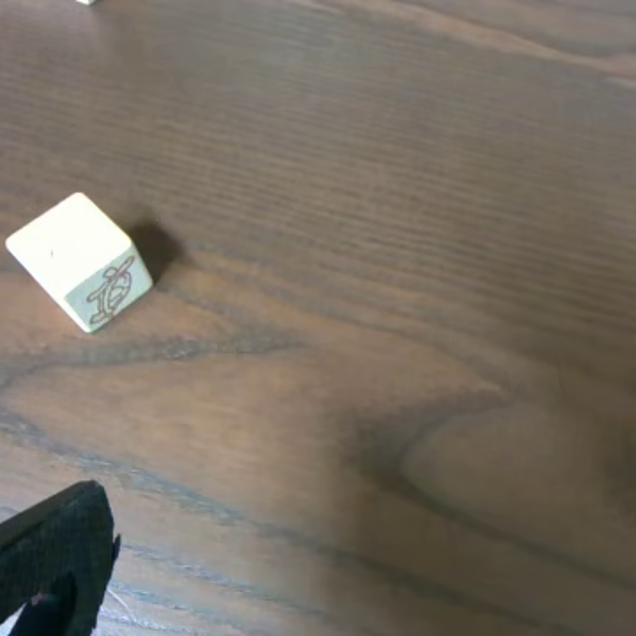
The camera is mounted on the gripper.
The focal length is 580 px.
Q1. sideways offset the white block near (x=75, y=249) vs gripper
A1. 4.0 in left

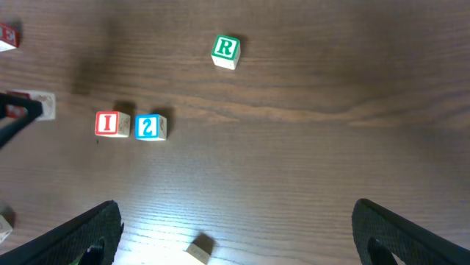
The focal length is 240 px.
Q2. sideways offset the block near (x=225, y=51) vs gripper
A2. 0.4 in left

